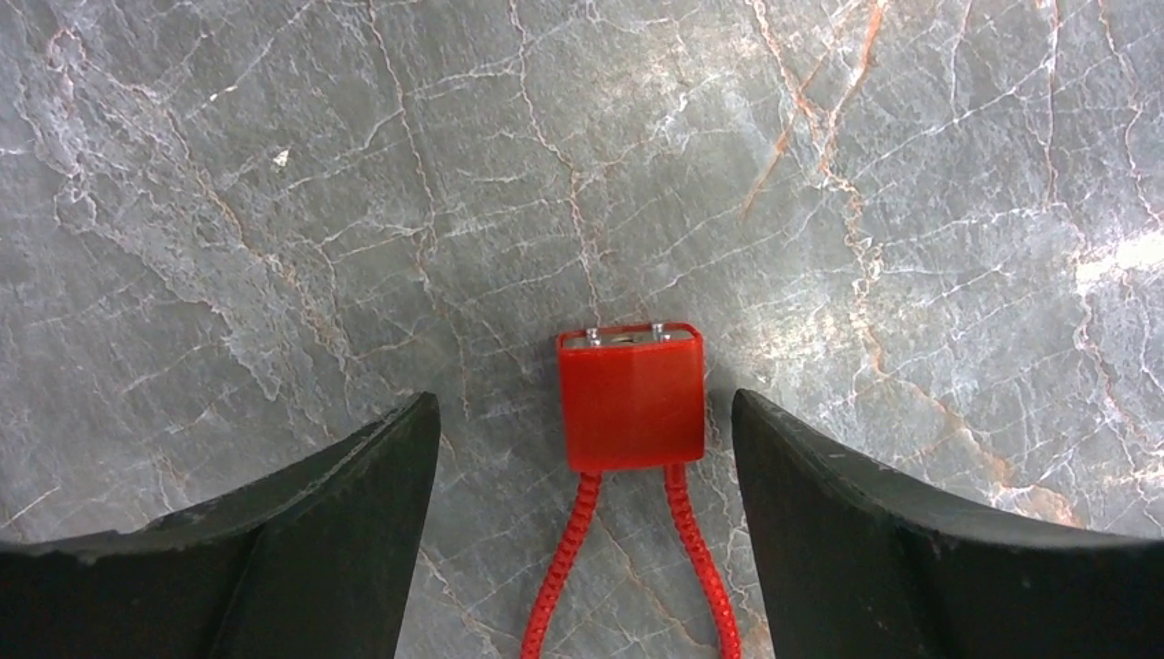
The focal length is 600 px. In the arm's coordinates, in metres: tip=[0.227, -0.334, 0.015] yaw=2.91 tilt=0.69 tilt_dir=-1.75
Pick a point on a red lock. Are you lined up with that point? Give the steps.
Red lock: at (627, 367)
Where the gripper would land if lowered vertically: (583, 405)
Offset right in the picture ≈ 0.010 m
Offset up in the picture ≈ 0.013 m
Picture right, in the arm's axes = (cos(yaw), sin(yaw)) = (cos(2.91), sin(2.91)) = (-0.973, 0.230)
Picture up, in the arm's axes = (-sin(yaw), cos(yaw)) = (-0.230, -0.973)
Move = offset right × picture right + offset up × picture up = 0.010 × (-0.973, 0.230) + 0.013 × (-0.230, -0.973) = (-0.013, -0.010) m
Target = tip + move = (0.227, -0.334) + (-0.013, -0.010) = (0.214, -0.344) m
Length of the move = √((-0.013)² + (-0.010)²) = 0.016 m
Lined up (within 0.02 m)? 0.016 < 0.02, so yes
